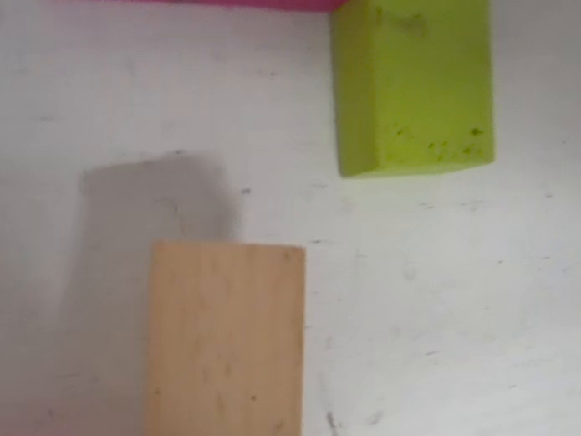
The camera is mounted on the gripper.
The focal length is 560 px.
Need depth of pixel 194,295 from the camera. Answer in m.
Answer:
0.083
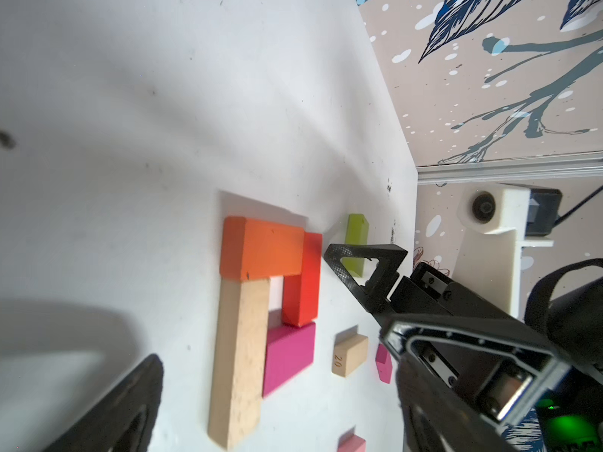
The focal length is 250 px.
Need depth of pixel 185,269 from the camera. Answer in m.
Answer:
0.111
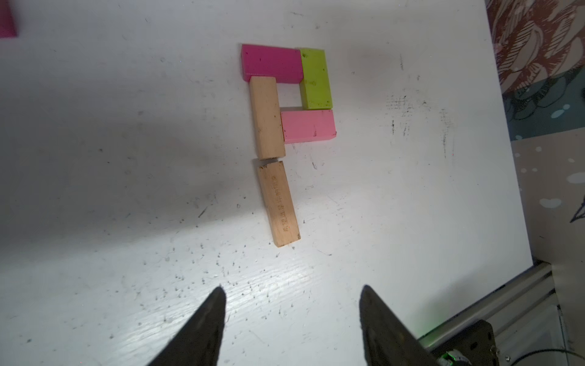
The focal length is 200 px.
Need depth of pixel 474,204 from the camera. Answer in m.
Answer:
0.316
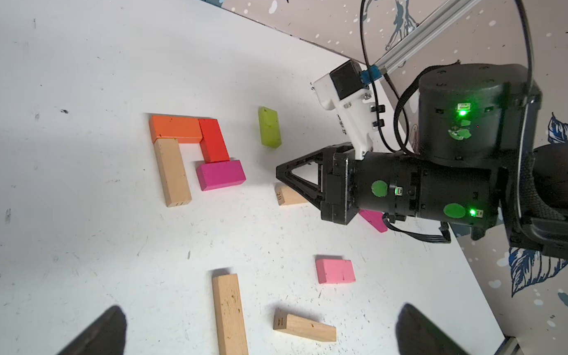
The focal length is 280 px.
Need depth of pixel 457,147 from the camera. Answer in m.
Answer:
0.218
